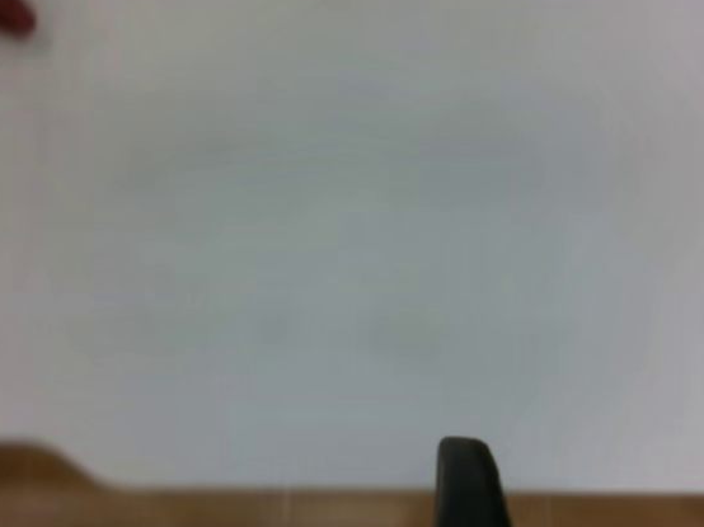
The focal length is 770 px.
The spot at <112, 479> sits 43.1 centimetres from the camera.
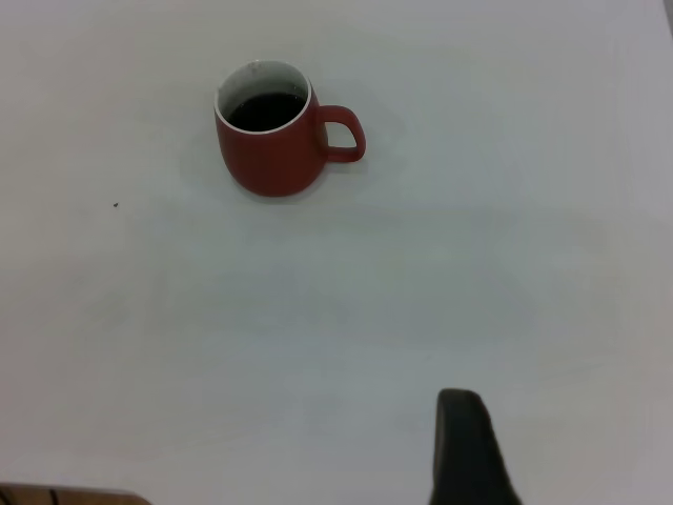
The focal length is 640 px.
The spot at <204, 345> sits 50.5 centimetres from the camera.
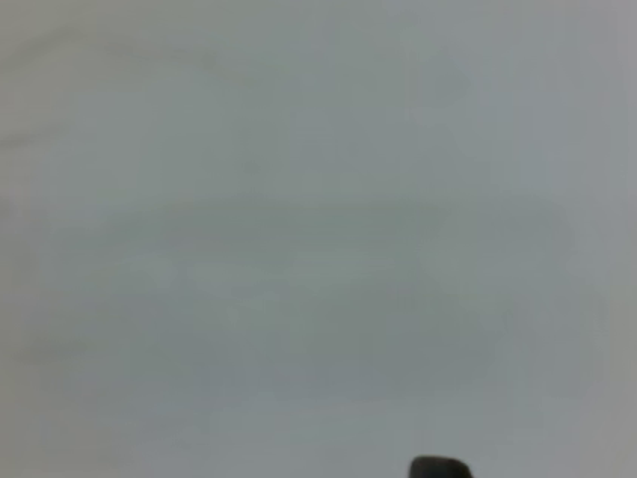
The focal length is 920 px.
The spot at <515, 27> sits 64.3 centimetres from the camera.
